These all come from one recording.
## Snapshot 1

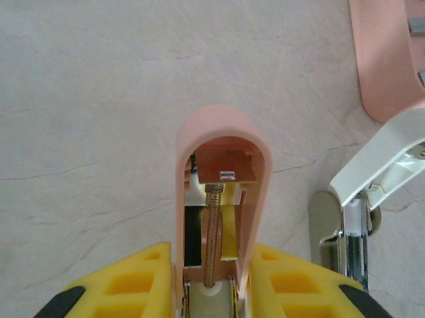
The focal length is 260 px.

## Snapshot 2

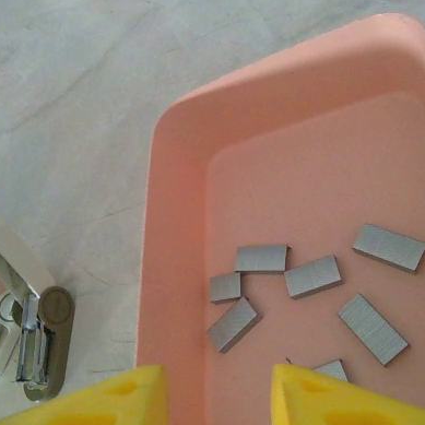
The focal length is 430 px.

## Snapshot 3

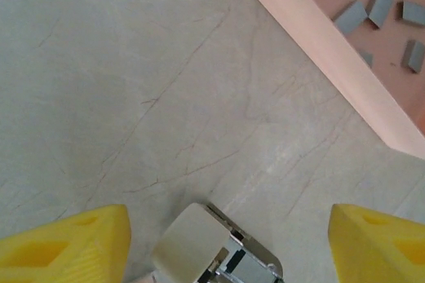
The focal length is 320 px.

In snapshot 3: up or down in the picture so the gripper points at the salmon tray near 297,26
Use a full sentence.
To point right at the salmon tray near 297,26, the image-frame shift for the gripper is up.
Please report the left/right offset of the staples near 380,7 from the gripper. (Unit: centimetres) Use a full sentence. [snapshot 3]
The sideways correction needed to align the end effector with the staples near 380,7 is 9.6 centimetres right.
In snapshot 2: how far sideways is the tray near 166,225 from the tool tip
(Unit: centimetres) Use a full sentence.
Measured sideways from the fingers, the position of the tray near 166,225 is 2.3 centimetres left.
